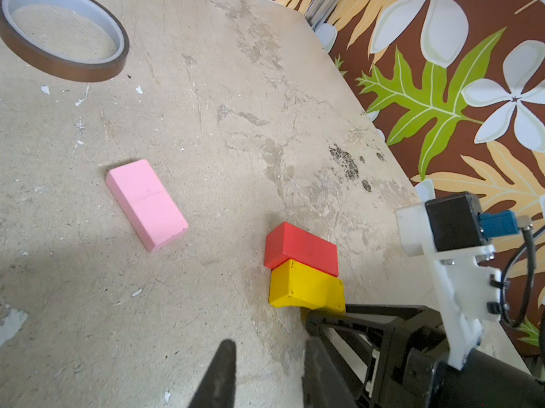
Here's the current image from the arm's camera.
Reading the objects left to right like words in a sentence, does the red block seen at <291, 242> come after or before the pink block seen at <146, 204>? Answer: After
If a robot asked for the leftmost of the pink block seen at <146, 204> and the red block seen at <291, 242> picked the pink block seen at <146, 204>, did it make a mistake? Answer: No
